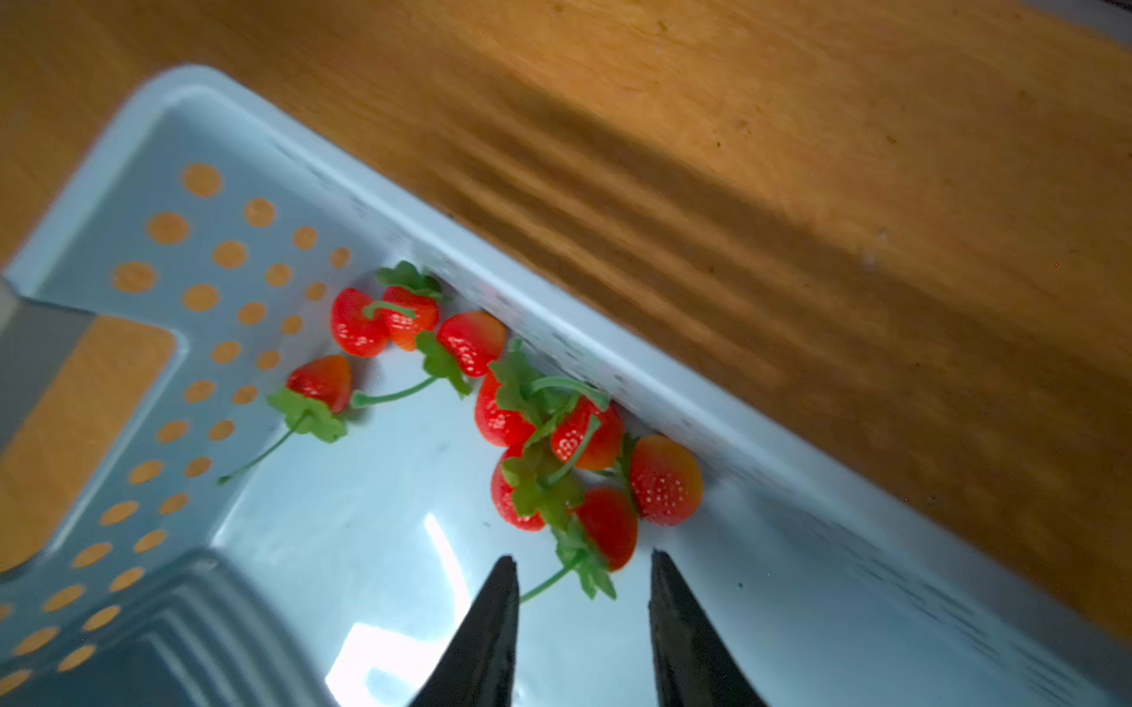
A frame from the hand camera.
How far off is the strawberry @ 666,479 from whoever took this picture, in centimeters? approximately 12.4 cm
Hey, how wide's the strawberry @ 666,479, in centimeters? approximately 2.3 cm
